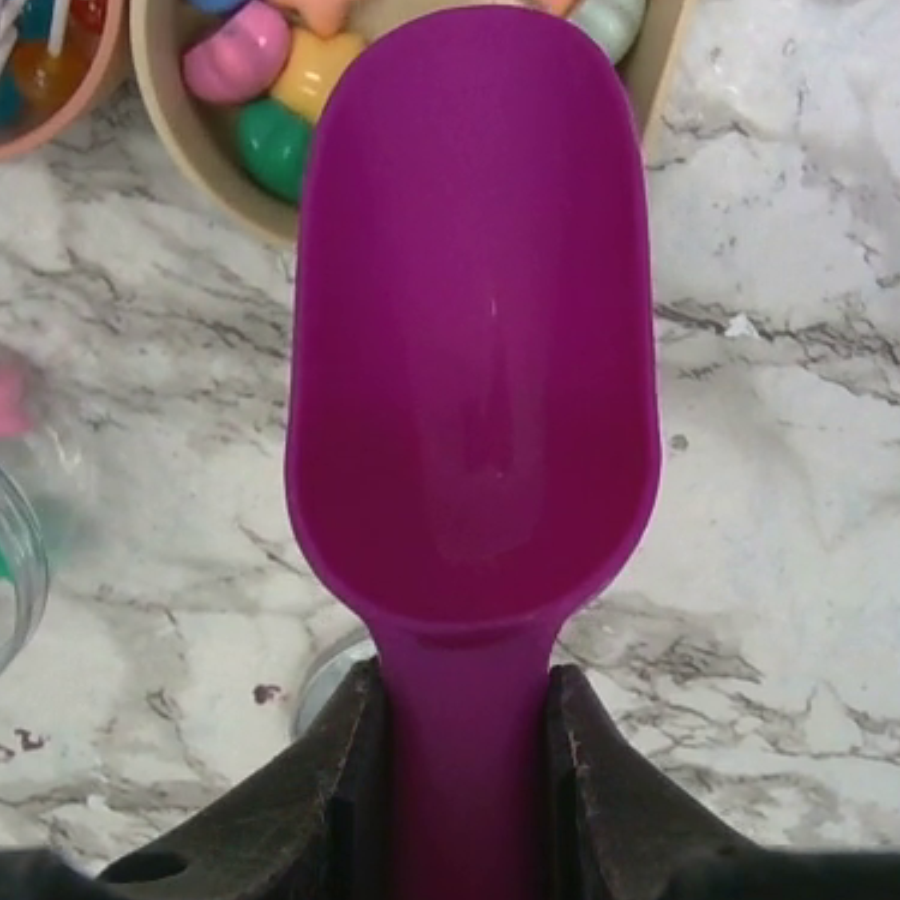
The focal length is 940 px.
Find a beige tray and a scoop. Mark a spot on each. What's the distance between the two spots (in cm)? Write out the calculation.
Beige tray: at (164, 27), depth: about 18.1 cm
Scoop: at (474, 454), depth: about 16.0 cm
Difference in the image plane: about 10.6 cm
Depth difference = 18.1 - 16.0 = 2.1 cm
Total distance = sqrt(difference in the image plane^2 + depth difference^2) = sqrt(10.6^2 + 2.1^2) = 10.8 cm
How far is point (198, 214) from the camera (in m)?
0.230
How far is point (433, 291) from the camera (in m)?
0.164
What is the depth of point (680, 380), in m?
0.270
